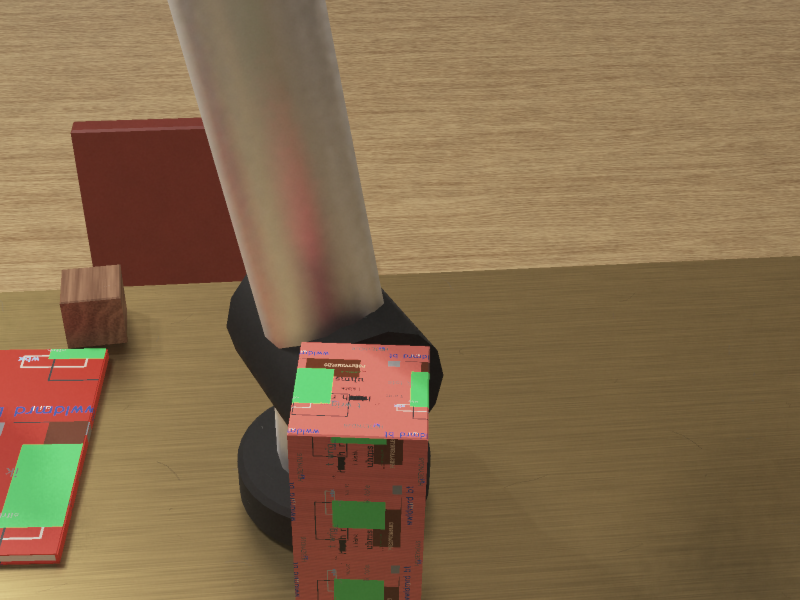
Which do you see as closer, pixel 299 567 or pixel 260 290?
pixel 299 567

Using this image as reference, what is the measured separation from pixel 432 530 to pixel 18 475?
0.288 meters

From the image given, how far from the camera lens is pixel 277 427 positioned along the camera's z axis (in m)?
0.784

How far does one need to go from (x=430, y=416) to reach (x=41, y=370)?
0.985 feet

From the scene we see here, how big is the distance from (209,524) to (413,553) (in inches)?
8.62

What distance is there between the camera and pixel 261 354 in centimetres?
73.1

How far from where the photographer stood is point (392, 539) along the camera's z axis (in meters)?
0.620

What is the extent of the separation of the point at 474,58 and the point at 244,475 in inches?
109.65

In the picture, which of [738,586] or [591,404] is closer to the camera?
[738,586]

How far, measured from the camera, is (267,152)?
2.002ft

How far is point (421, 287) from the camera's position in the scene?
102.0 centimetres

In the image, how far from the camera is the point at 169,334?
0.961 m

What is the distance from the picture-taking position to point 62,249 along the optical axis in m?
2.610

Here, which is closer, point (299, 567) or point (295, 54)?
point (295, 54)

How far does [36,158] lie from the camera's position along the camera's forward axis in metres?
2.926

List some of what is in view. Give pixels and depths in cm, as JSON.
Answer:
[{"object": "box", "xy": [359, 470], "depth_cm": 59.1}]

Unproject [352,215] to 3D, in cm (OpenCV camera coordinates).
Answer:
(-2.6, -4.7, 66.0)

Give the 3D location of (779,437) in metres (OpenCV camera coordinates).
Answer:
(0.281, 0.102, 0.877)
